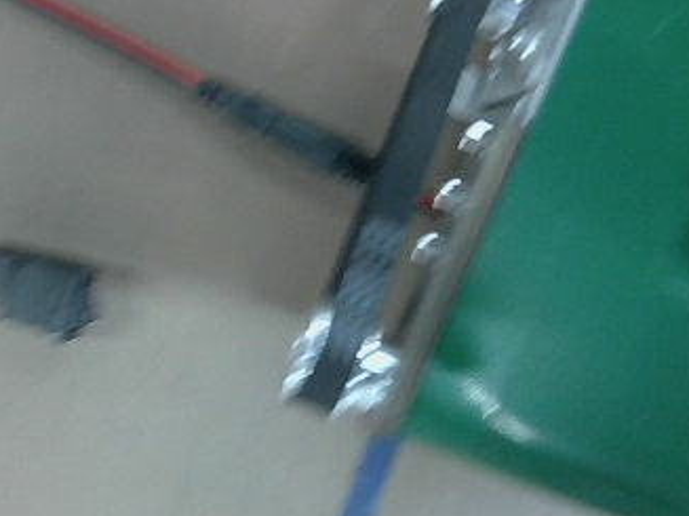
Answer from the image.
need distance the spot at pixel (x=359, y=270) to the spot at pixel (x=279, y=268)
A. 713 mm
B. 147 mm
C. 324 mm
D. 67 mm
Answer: D
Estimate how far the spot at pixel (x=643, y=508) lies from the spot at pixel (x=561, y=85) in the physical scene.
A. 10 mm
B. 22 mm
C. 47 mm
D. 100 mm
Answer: D
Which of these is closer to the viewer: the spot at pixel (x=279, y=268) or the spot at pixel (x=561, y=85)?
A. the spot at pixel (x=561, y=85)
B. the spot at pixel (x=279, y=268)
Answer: A
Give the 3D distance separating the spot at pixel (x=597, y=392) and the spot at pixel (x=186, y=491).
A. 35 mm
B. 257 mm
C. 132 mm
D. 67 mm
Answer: C
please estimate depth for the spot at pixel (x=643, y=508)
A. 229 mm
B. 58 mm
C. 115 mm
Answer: A
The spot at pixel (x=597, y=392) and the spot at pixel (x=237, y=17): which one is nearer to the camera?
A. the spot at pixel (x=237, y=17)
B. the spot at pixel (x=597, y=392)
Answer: B
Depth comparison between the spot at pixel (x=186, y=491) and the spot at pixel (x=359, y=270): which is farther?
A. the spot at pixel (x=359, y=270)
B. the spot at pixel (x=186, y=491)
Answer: B
